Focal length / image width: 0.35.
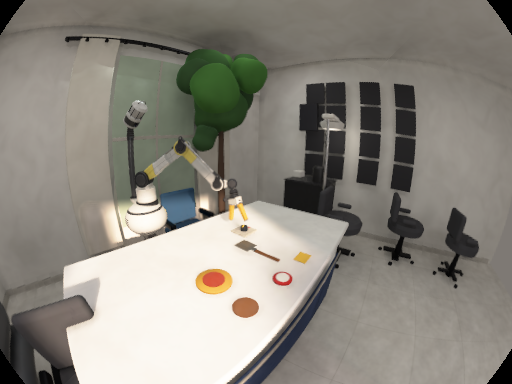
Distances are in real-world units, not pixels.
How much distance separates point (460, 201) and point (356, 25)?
2773 mm

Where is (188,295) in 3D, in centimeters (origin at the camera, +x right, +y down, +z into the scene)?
(-27.2, 41.6, 61.1)

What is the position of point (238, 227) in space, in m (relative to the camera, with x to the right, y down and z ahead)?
(-0.121, 0.246, 1.233)

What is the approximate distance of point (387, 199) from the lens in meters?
2.228

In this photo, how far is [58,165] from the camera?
102.6 cm

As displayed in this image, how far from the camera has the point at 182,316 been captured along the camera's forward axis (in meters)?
0.503

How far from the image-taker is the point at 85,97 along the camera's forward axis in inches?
40.77

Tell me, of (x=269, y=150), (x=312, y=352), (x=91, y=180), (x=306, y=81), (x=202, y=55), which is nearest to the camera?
(x=312, y=352)

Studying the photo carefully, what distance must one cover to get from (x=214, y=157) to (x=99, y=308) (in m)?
2.373

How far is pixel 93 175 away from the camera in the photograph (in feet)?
4.288

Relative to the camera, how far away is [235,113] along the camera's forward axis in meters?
1.779

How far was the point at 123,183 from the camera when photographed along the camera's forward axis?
1.640 m

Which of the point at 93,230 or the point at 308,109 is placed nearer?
the point at 93,230

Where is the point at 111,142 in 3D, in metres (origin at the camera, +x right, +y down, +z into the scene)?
(-1.590, -0.545, 1.493)

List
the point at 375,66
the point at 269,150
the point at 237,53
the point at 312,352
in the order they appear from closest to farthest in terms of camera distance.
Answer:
the point at 312,352 < the point at 375,66 < the point at 237,53 < the point at 269,150

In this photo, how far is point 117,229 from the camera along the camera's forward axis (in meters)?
1.593

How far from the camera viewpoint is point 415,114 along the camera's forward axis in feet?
5.414

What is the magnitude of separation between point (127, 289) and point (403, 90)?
3.415m

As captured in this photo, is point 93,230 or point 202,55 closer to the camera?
point 93,230

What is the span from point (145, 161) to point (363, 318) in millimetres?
2742

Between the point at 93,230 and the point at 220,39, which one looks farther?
the point at 220,39

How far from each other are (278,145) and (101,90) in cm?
290.6

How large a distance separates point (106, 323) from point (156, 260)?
45.5 centimetres
